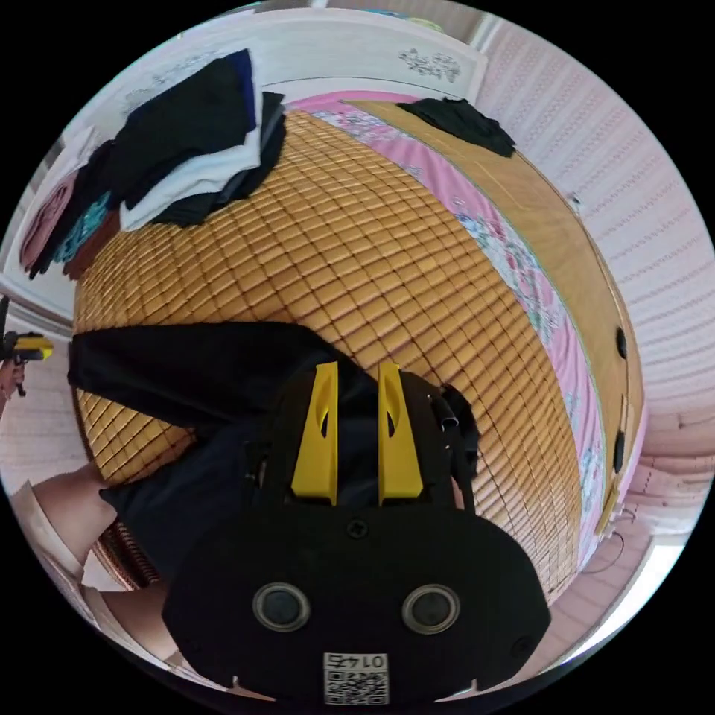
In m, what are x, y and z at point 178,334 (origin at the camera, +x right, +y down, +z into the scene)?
(-0.234, -0.039, 0.213)

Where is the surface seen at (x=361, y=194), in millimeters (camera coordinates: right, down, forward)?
(8, -299, 295)

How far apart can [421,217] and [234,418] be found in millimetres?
420

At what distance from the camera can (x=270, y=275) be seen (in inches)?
9.81

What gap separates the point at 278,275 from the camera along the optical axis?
25.1 cm

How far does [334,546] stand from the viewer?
0.04 metres

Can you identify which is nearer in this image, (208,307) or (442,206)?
(208,307)

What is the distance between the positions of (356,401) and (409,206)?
346 millimetres

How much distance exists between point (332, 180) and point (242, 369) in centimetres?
36.5

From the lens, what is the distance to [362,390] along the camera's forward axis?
0.757 feet

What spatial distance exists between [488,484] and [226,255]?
51.6 centimetres

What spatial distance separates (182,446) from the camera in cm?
19.8

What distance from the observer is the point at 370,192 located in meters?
0.30

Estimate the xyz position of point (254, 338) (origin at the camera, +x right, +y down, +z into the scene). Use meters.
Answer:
(-0.121, -0.031, 0.228)

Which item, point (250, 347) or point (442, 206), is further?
point (442, 206)

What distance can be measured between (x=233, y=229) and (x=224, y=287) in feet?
0.37

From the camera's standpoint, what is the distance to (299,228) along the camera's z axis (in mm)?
268

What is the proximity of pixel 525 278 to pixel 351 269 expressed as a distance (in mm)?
371

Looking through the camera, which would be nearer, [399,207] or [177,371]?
[177,371]

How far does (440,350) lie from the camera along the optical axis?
0.869ft

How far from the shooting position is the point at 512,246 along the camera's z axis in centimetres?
34.5
